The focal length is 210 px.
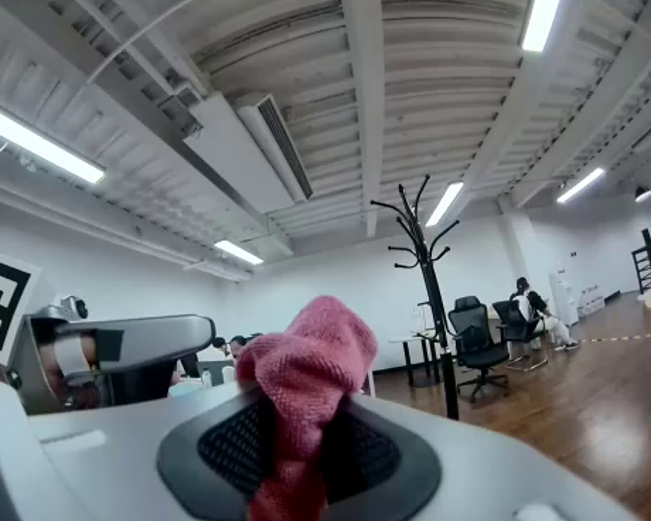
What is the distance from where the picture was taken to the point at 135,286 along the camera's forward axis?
2483 mm

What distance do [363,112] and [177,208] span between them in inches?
101.24

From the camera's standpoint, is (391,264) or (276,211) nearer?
(276,211)

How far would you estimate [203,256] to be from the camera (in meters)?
3.495

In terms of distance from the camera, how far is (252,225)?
2916mm

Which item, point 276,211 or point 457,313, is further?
point 276,211

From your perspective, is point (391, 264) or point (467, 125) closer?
point (467, 125)

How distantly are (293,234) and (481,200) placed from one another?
4.023 metres

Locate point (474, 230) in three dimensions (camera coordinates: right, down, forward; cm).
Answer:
(301.4, -63.0, 389.1)

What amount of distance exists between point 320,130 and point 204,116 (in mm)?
1104

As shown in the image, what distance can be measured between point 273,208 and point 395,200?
2.110 m

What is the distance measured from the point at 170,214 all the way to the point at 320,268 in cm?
280.3

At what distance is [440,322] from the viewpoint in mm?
791

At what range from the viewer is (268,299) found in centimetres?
426.6

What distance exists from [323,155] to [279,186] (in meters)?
0.611

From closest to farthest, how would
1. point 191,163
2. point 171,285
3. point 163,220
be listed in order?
1. point 191,163
2. point 163,220
3. point 171,285

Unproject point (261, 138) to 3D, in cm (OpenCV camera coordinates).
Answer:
(-50.4, -100.1, 155.9)

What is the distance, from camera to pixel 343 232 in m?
4.305

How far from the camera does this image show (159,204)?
2.313m

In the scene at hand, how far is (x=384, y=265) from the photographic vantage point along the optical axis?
13.283 feet

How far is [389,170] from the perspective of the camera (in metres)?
2.729

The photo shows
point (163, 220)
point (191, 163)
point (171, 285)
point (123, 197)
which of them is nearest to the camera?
point (191, 163)

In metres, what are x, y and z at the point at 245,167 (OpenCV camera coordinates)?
(-0.720, -0.861, 1.799)
